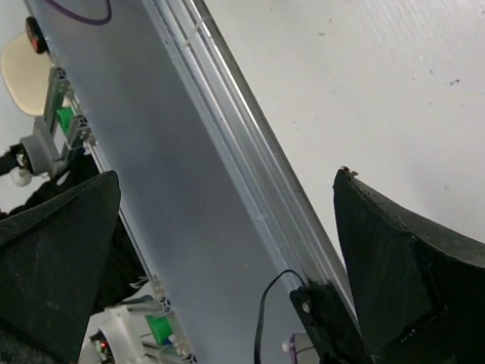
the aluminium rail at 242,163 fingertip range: 30.8 cm
